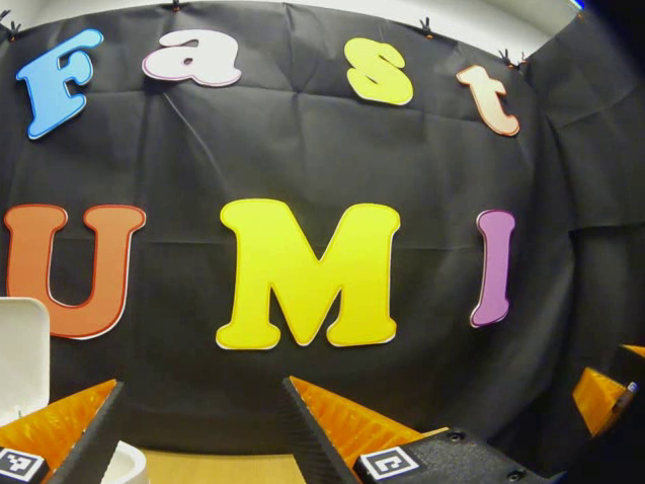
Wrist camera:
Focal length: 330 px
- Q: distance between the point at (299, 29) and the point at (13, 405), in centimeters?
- 104.7 centimeters
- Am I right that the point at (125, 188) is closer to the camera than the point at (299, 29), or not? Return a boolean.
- true
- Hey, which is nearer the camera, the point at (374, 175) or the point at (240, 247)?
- the point at (240, 247)
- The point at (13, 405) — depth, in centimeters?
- 19.1 centimeters
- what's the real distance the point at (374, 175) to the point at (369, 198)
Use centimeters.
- 6.0 centimeters
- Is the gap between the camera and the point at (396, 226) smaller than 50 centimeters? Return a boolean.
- false
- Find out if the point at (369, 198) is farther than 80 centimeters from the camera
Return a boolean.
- false
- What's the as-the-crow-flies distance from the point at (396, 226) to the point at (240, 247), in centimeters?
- 31.0 centimeters
